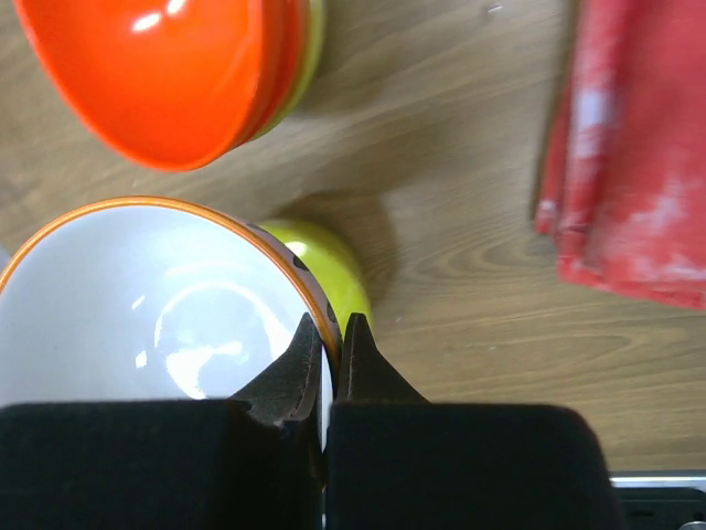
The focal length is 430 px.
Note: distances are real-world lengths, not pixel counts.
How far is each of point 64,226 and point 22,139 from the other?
0.237 meters

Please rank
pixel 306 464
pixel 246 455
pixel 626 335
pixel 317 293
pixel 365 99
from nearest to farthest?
1. pixel 246 455
2. pixel 306 464
3. pixel 317 293
4. pixel 365 99
5. pixel 626 335

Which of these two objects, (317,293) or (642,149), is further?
(642,149)

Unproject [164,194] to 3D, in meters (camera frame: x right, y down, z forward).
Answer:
(-0.129, -0.049, 0.292)

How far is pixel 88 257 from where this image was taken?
5.58 inches

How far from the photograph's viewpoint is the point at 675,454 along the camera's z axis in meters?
0.295

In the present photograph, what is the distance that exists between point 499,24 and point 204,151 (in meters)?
0.151

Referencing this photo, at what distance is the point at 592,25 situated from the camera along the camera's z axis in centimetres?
17.4

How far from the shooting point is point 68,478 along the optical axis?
0.031 metres

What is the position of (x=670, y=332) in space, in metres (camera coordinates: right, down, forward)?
(0.188, 0.039, 0.256)

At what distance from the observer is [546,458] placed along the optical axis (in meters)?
0.031

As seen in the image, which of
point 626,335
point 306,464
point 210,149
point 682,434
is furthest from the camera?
point 682,434

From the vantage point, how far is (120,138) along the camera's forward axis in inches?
6.97

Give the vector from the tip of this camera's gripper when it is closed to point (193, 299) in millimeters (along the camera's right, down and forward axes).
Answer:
(-56, -7, 16)

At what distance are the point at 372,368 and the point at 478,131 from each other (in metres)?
0.175

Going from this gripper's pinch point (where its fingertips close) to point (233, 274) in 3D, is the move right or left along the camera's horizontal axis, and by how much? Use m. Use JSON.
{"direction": "left", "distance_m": 0.039}

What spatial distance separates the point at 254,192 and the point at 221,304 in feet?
0.419

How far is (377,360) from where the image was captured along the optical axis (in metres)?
0.100

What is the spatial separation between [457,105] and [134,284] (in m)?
0.176

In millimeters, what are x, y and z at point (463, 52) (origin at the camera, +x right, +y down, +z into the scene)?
(54, -107, 214)

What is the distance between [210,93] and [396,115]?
103 millimetres

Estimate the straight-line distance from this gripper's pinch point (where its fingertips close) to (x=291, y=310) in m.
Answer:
0.019

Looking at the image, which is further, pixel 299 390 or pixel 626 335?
pixel 626 335

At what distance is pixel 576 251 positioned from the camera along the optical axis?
20.3cm

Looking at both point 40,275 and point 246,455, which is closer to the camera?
point 246,455

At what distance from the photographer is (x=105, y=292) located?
0.154m

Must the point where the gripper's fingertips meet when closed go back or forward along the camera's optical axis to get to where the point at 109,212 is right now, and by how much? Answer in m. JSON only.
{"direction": "back", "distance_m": 0.022}
